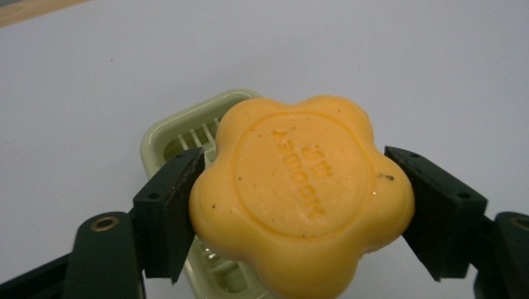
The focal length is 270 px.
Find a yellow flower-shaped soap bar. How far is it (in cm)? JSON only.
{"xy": [302, 199], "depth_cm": 6.5}
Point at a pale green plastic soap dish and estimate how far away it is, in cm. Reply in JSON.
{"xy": [222, 278], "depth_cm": 14.3}
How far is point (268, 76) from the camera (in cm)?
22.5
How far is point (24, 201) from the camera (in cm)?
18.3
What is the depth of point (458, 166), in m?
0.188
